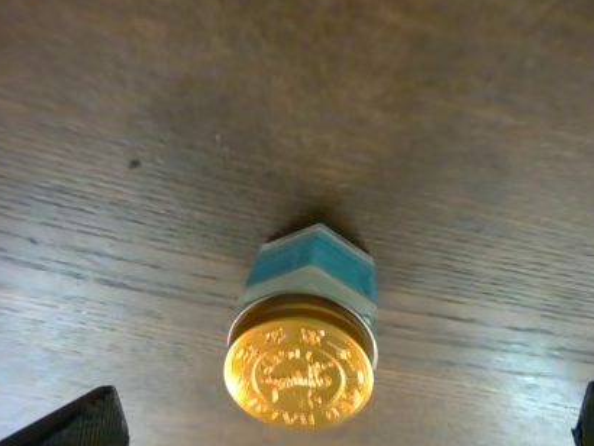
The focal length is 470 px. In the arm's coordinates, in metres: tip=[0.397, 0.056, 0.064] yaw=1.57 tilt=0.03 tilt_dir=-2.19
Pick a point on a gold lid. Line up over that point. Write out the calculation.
Gold lid: pixel (299, 374)
Spot straight below the gripper: (357, 334)
Offset right in the picture ≈ -0.015 m
Offset up in the picture ≈ -0.009 m
Picture right, in the arm's axes = (cos(yaw), sin(yaw)) = (cos(1.57), sin(1.57)) = (0.001, 1.000)
Picture up, in the arm's axes = (-sin(yaw), cos(yaw)) = (-1.000, 0.001)
Move = offset right × picture right + offset up × picture up = -0.015 × (0.001, 1.000) + (-0.009) × (-1.000, 0.001) = (0.009, -0.015) m
Target = tip + move = (0.397, 0.056) + (0.009, -0.015) = (0.406, 0.041) m
Length of the move = √(0.009² + (-0.015)²) = 0.017 m
Lined up before the move (within 0.02 m)? 0.017 < 0.02, so yes
